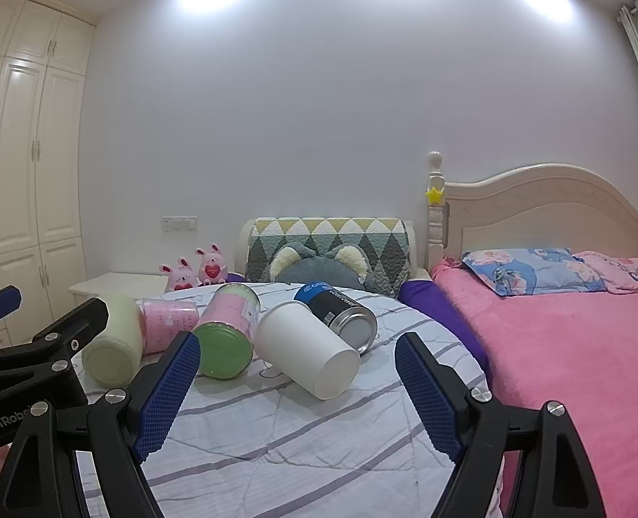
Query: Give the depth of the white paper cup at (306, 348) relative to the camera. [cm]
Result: 24 centimeters
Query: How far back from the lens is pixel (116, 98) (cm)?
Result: 135 centimeters
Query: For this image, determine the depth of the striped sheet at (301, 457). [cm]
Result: 17 centimeters
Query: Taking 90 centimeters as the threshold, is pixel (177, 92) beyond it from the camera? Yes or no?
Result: yes
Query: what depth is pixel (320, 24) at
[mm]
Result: 1124 millimeters
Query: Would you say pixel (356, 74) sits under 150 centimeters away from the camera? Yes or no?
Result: yes
